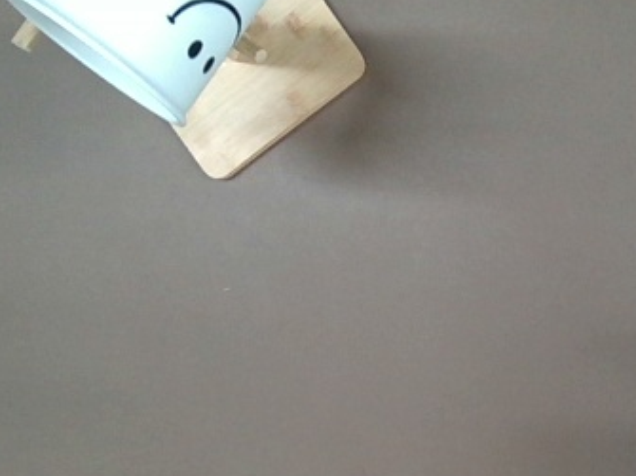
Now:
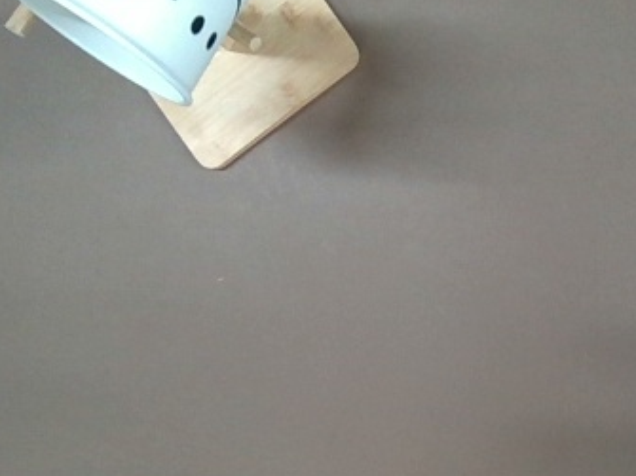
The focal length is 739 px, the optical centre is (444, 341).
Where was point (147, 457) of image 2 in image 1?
[154, 466]
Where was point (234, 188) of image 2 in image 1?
[240, 198]
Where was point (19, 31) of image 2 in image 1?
[25, 46]
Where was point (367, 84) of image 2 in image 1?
[373, 93]
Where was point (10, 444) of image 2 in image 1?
[19, 453]
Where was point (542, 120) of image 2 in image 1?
[548, 128]
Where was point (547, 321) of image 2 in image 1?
[554, 330]
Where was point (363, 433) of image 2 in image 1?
[370, 442]
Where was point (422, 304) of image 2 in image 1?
[428, 313]
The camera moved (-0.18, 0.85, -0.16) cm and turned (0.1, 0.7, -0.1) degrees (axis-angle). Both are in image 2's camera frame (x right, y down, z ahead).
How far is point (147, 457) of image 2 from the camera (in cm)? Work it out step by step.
In image 1: (154, 466)
Lens distortion: small
Without the rotation = (154, 466) rotated by (-0.1, -0.7, 0.1) degrees = (143, 467)
Shift in y = 467 - 457 = 10 px
Pixels from centre = 467 - 341 = 126 px
Depth = (focal length * move down - pixels from centre * move ahead) / shift = (739 * 0.85 - 126 * (-0.16)) / 10 = (628.15 - (-20.16)) / 10 = 648.31 / 10 = 64.8 cm
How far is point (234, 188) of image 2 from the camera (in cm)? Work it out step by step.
In image 1: (240, 198)
Lens distortion: small
Without the rotation = (240, 198) rotated by (-0.1, -0.7, 0.1) degrees = (231, 198)
Shift in y = 198 - 188 = 10 px
Pixels from centre = 198 - 341 = -143 px
Depth = (focal length * move down - pixels from centre * move ahead) / shift = (739 * 0.85 - (-143) * (-0.16)) / 10 = (628.15 - 22.88) / 10 = 605.27 / 10 = 60.5 cm
